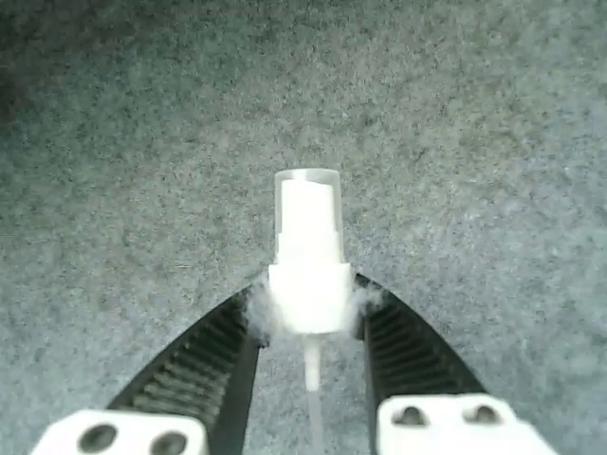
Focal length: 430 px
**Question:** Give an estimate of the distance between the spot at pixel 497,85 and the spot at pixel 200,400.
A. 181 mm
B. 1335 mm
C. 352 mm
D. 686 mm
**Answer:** A

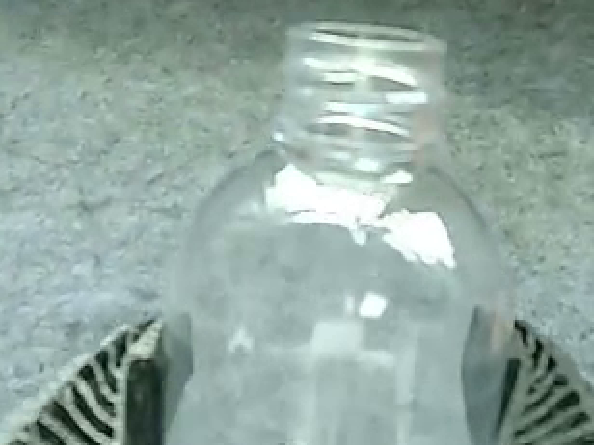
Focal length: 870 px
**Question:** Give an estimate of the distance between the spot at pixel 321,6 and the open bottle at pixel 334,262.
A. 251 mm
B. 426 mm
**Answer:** A

